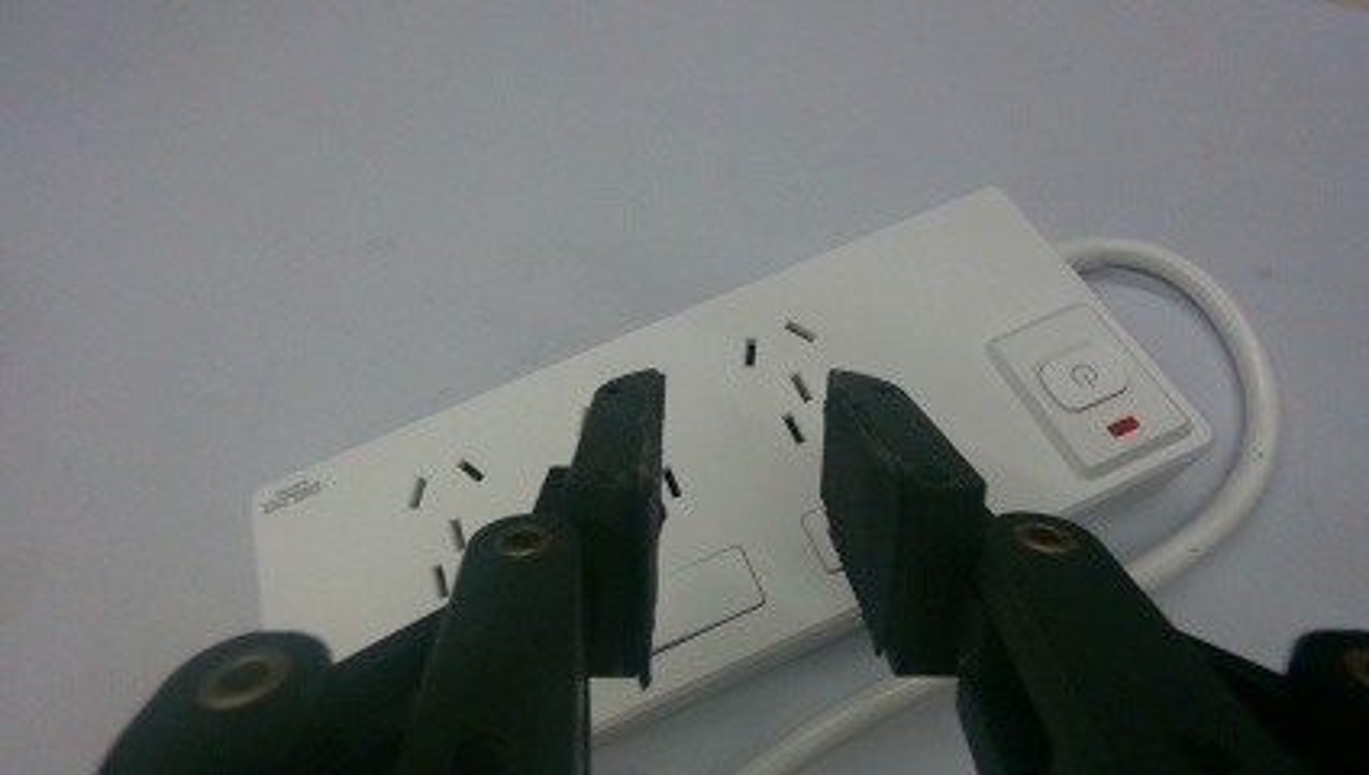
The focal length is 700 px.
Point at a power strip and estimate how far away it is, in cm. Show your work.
Position in the image: (947, 308)
Endpoints: (652, 323), (791, 654)
Size in pixels = √((791 − 652)² + (654 − 323)²) = 359 px
True size ≈ 8.7 cm
Distance from the camera = focal length × true size ÷ size in pixels = 700 × 8.7 ÷ 359 = 17.0 cm
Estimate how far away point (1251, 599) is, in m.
0.158
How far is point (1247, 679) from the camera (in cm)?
6.3
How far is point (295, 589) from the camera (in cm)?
16.2
